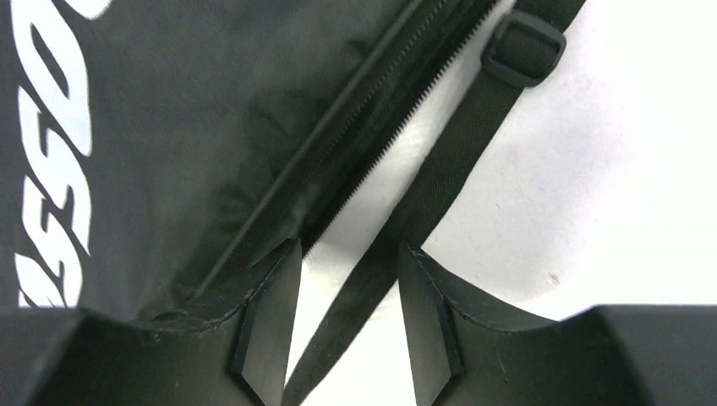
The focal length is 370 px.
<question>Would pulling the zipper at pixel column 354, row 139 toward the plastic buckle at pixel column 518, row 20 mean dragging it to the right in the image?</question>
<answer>yes</answer>
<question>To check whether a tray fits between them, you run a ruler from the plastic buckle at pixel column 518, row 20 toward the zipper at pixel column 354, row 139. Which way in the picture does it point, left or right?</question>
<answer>left</answer>
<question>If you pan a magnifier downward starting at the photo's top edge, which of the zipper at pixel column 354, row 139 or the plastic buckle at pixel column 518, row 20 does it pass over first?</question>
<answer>the plastic buckle</answer>
